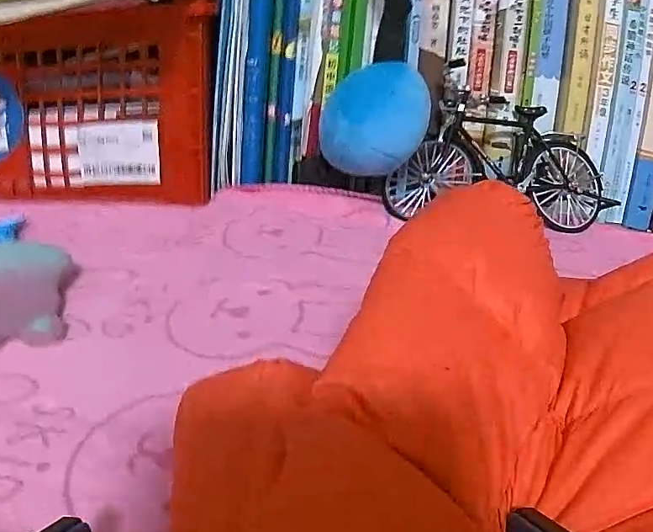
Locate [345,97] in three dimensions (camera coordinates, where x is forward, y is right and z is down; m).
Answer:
(0.374, 0.012, -0.103)

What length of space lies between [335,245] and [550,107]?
8.34 inches

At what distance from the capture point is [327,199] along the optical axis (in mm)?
409

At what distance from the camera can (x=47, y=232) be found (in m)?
0.355

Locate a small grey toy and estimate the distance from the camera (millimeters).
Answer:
(2, 300), 253 millimeters

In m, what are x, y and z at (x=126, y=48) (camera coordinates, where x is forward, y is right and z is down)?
(0.370, -0.124, -0.142)

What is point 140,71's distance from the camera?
1.237 ft

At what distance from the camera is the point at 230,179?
42.6 centimetres

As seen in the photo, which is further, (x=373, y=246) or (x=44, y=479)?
(x=373, y=246)

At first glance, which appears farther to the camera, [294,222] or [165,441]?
[294,222]

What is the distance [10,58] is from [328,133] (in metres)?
0.223

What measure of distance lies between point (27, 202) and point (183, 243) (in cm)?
14.6

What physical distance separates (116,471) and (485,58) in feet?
1.204

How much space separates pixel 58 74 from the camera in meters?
0.380

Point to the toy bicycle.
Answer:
[497, 166]

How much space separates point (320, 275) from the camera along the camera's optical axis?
31.7cm

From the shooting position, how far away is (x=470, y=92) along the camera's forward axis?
0.415 m

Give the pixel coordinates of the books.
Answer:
(556, 39)

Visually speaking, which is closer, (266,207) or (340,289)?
(340,289)

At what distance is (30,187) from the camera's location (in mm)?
411
